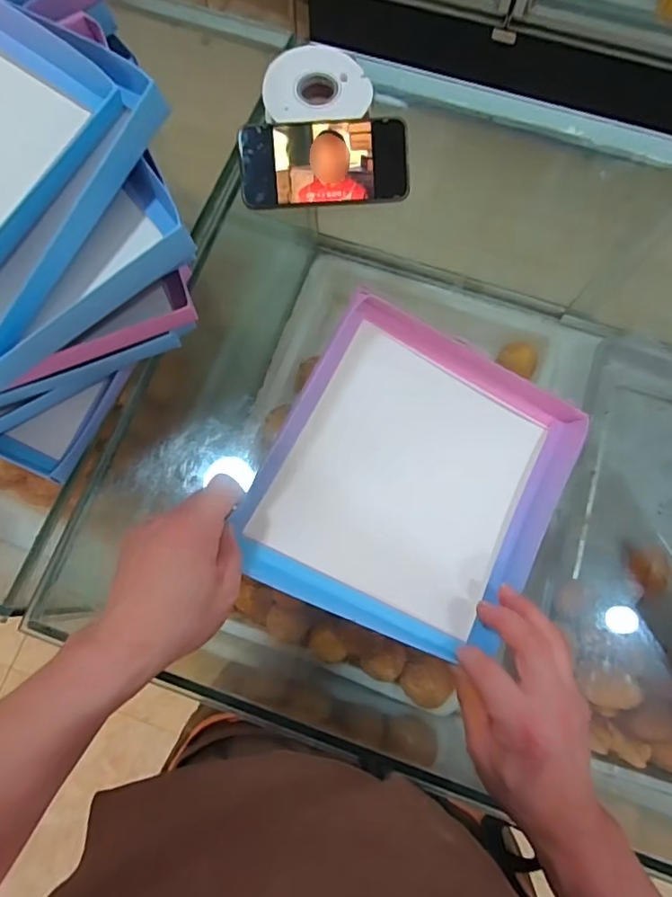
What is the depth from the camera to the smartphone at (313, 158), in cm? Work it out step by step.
Edges: (240, 169), (407, 158)
Actual span across the view ≈ 16.1 cm
Apparent span = √((407 - 240)² + (169 - 158)²) = 167 px
Focal length ≈ 530 px
Distance = focal length · actual span / apparent span = 530 · 16.1 / 167 = 51.1 cm
